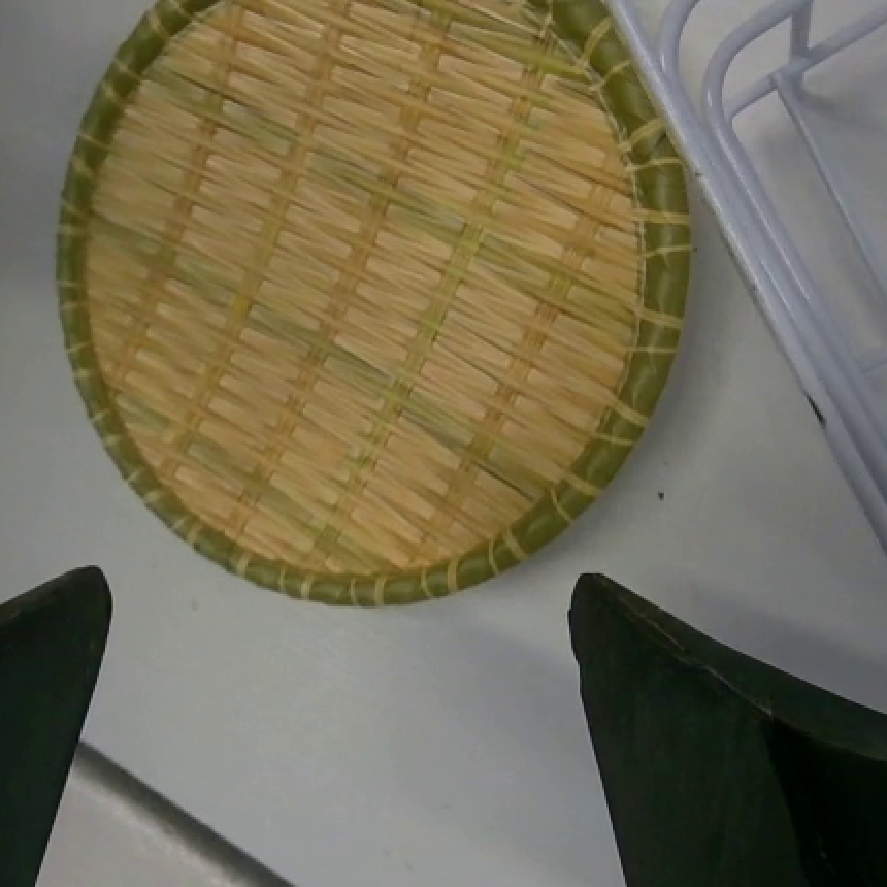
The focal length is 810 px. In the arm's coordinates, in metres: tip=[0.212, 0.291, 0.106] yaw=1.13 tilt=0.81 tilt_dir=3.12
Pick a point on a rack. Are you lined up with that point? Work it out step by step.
Rack: at (840, 124)
Where the gripper would land if lowered straight down: (455, 522)
Error right in the image: about 0.084 m
Error up in the image: about 0.094 m
Image right, in the arm's axes = (cos(yaw), sin(yaw)) = (cos(1.13), sin(1.13)) = (0.427, 0.904)
Image up, in the arm's axes = (-sin(yaw), cos(yaw)) = (-0.904, 0.427)
Move = error right * image right + error up * image up = 0.084 * (0.427, 0.904) + 0.094 * (-0.904, 0.427) = (-0.049, 0.116) m
Target = tip + move = (0.212, 0.291) + (-0.049, 0.116) = (0.163, 0.407) m
Length of the move = sqrt((-0.049)^2 + 0.116^2) = 0.126 m
Lined up (within 0.02 m)? 0.126 >= 0.02, so no
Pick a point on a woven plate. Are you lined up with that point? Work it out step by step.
Woven plate: at (374, 236)
Where the gripper would land if lowered straight down: (455, 522)
Error right in the image: about -0.024 m
Error up in the image: about 0.074 m
Image right, in the arm's axes = (cos(yaw), sin(yaw)) = (cos(1.13), sin(1.13)) = (0.427, 0.904)
Image up, in the arm's axes = (-sin(yaw), cos(yaw)) = (-0.904, 0.427)
Move = error right * image right + error up * image up = -0.024 * (0.427, 0.904) + 0.074 * (-0.904, 0.427) = (-0.077, 0.010) m
Target = tip + move = (0.212, 0.291) + (-0.077, 0.010) = (0.135, 0.301) m
Length of the move = sqrt((-0.077)^2 + 0.010^2) = 0.078 m
Lined up (within 0.02 m)? 0.078 >= 0.02, so no
